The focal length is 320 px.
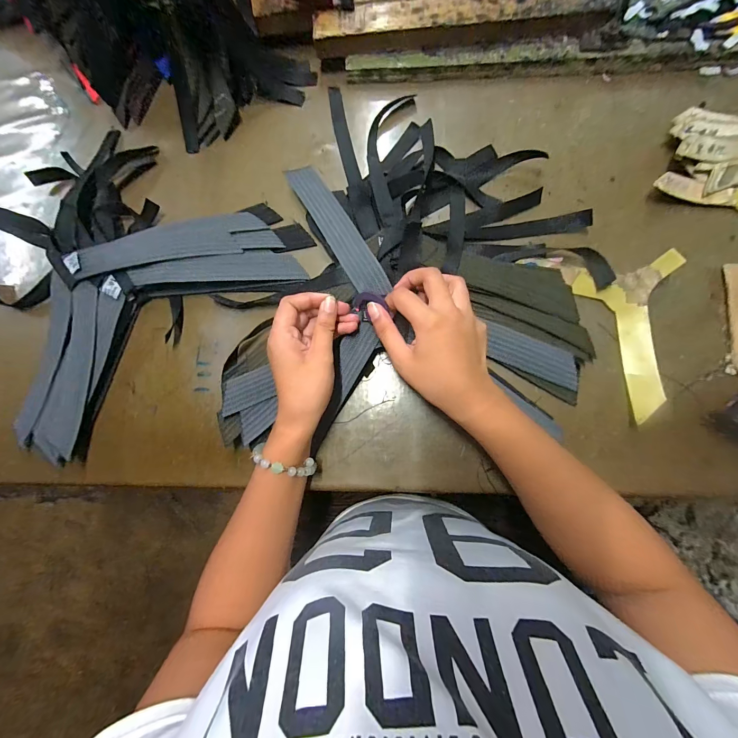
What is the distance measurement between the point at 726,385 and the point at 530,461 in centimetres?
21.9

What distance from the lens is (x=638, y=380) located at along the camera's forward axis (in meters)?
0.31

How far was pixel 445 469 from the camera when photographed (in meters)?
0.33

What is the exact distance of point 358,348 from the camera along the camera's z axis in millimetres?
325

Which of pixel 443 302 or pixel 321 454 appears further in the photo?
pixel 321 454

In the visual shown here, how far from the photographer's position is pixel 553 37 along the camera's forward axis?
352 millimetres

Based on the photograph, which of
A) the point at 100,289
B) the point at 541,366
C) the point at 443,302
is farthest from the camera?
the point at 100,289

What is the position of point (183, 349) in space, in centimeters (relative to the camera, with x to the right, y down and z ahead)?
(-21.3, -2.2, 37.2)

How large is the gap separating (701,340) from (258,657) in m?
0.45

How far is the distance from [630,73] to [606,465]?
42.9cm

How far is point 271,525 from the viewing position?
11.42 inches

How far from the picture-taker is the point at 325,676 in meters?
0.16

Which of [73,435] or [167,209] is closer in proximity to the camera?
[73,435]

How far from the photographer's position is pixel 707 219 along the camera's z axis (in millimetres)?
338

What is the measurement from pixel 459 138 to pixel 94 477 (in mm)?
567

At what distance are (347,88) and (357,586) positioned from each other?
52.2cm

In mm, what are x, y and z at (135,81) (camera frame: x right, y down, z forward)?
(-287, -354, 397)

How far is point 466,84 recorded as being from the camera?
0.38 m

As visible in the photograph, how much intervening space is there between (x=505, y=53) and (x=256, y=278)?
1.232 ft

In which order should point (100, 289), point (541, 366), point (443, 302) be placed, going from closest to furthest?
point (443, 302), point (541, 366), point (100, 289)

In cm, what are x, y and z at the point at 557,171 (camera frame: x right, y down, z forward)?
(20.6, -21.6, 35.3)

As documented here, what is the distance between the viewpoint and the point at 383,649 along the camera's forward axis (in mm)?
170

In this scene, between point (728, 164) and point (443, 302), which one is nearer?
point (443, 302)
